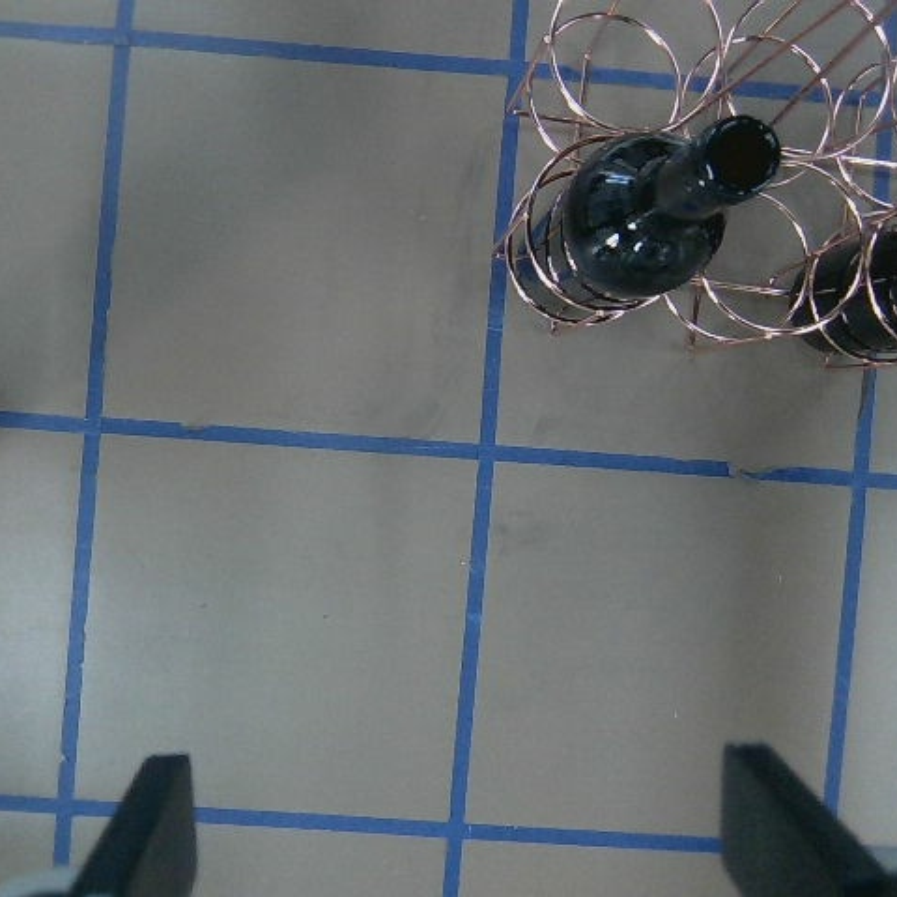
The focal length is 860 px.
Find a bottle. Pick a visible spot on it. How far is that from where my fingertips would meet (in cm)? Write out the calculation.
Where the fingertips would meet: pixel (452, 767), depth ~ 16.0 cm
Bottle: pixel (634, 225), depth ~ 35.7 cm
Ahead = object depth - fingertip depth = 35.7 - 16.0 = 19.7 cm
Right of the fingertips ~ 8.8 cm
Down from the fingertips ~ -15.0 cm
Straight-line distance = sqrt(ahead**2 + right**2 + down**2) = sqrt(19.7**2 + 8.8**2 + (-15.0)**2) = 26.3 cm
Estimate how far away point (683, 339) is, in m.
0.54
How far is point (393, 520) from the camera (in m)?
0.54
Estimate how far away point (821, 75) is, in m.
0.52
